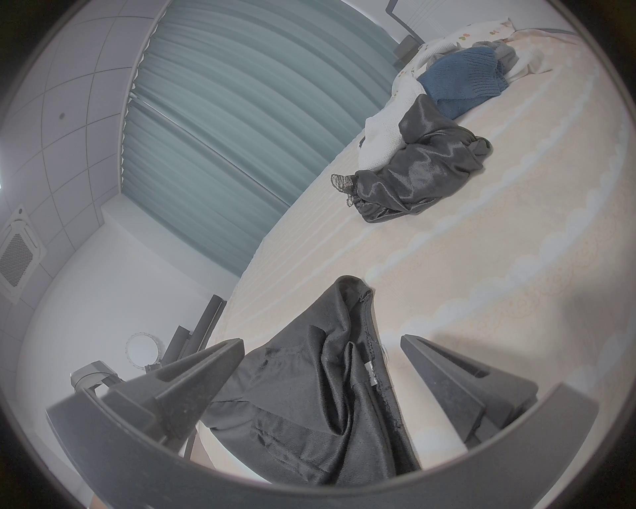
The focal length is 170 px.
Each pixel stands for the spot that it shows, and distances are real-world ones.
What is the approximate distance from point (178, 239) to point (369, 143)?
297.2cm

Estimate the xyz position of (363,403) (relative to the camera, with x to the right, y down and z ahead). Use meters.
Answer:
(0.032, 0.102, 0.094)

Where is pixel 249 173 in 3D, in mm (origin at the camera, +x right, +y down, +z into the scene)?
(-661, -792, 1510)

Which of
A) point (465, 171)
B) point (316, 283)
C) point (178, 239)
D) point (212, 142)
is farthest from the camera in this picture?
point (178, 239)

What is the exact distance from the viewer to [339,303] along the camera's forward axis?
6.35 inches

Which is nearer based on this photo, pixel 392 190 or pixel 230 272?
pixel 392 190

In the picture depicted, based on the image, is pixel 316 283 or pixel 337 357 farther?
pixel 316 283

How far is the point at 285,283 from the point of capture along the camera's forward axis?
0.395 m

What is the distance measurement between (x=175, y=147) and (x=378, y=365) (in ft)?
7.667

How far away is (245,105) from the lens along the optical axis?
3.550 feet

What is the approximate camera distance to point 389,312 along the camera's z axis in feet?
0.461

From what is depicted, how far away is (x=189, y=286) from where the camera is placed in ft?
7.120

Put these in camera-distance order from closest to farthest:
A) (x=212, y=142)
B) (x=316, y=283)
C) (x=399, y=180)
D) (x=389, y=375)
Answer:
(x=389, y=375) → (x=399, y=180) → (x=316, y=283) → (x=212, y=142)

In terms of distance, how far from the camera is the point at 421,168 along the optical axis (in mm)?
153

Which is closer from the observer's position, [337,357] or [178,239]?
[337,357]

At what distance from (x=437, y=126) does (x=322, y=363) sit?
262 mm

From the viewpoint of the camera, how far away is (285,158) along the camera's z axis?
4.581ft

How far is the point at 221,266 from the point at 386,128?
286.2 cm

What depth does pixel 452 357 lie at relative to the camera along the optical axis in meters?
0.058

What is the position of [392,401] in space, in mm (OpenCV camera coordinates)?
(51, 100, 90)

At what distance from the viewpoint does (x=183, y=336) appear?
67.80 inches

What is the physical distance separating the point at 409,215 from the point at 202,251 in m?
2.895

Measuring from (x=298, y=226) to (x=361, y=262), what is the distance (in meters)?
0.469
